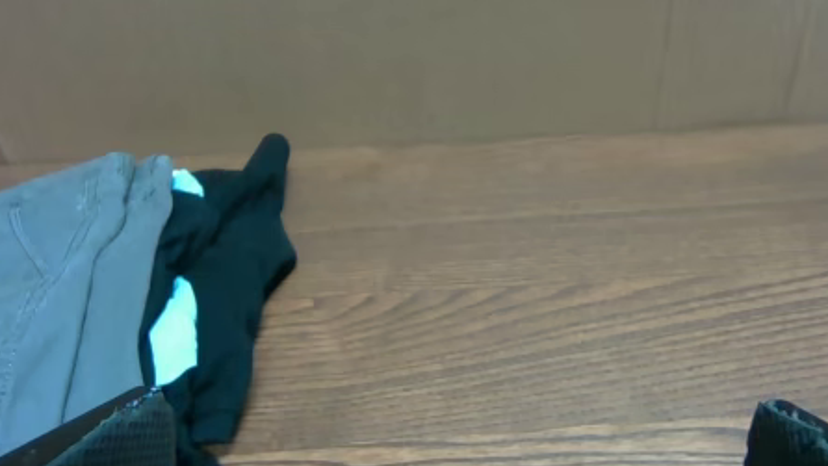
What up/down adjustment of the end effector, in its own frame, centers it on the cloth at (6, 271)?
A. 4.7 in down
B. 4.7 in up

A

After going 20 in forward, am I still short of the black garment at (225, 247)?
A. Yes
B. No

B

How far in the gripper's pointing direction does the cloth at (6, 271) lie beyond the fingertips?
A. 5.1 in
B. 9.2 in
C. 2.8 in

B

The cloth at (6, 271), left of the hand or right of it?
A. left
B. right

A

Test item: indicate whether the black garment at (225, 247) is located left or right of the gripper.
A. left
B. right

A

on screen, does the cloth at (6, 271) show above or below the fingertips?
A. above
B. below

A

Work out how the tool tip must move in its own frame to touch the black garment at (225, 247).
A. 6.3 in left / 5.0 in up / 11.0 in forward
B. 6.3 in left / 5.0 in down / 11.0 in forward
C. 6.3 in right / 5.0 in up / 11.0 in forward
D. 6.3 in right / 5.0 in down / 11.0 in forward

B

